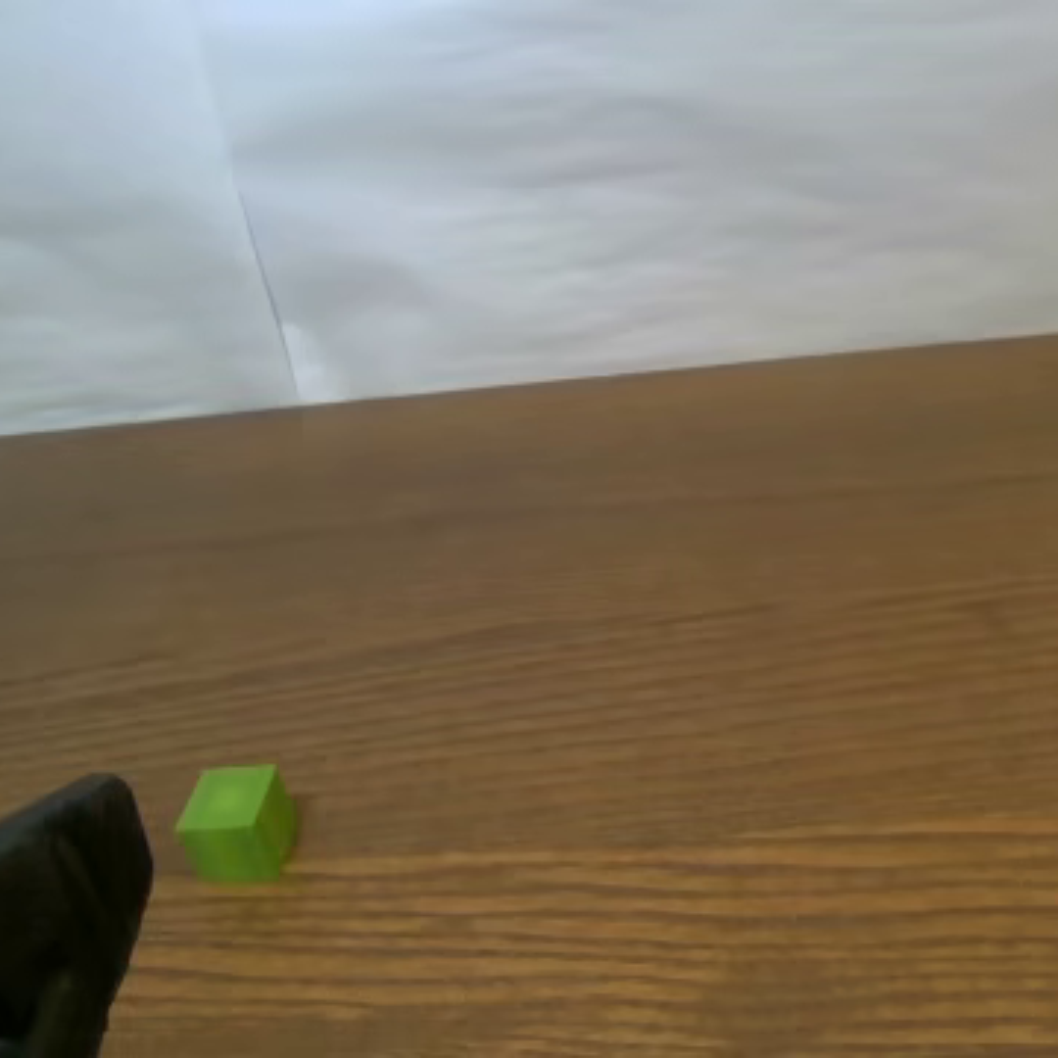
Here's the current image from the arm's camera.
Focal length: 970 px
**How wide does the hand have to open to take the green cube at (236, 818), in centimeters? Write numbers in words.**
four centimetres

